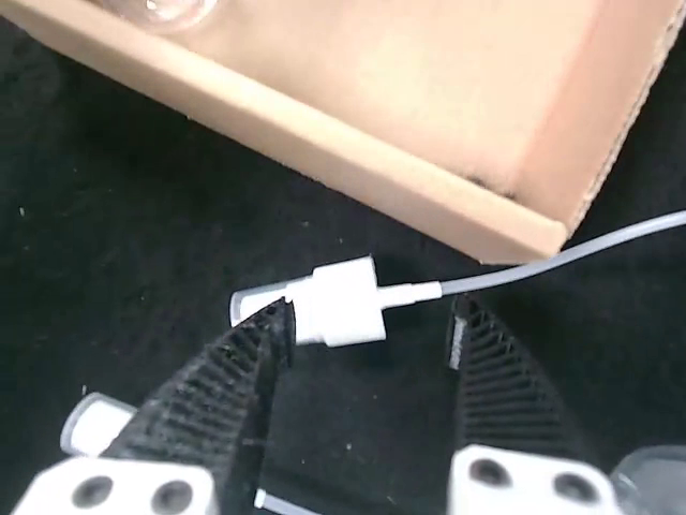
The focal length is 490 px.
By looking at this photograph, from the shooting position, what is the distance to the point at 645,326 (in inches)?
5.77

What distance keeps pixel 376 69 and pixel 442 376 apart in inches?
3.90

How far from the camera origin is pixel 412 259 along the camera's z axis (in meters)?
0.151

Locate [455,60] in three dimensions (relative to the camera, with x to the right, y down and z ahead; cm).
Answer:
(3.8, -6.1, 15.6)

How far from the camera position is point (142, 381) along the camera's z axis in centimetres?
15.0

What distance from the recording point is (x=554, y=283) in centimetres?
14.8

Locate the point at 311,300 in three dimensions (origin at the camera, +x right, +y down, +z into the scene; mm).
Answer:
(-7, 14, 139)

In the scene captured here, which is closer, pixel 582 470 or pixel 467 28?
pixel 582 470

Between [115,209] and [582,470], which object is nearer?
[582,470]

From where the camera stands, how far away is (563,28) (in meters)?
0.155

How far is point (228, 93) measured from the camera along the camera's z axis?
0.101 m

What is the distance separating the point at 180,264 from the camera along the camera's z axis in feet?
0.497

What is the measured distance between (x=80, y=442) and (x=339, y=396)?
0.261 ft

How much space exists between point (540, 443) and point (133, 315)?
0.389 ft

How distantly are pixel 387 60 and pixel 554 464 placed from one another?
0.412ft

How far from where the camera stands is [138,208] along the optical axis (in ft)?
0.499

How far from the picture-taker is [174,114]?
0.156 m

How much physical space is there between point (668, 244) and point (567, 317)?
37 millimetres

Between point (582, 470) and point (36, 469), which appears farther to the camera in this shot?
point (36, 469)

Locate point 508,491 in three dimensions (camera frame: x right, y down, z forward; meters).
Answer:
(0.026, 0.036, 0.073)

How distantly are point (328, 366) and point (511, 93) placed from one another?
0.338 ft
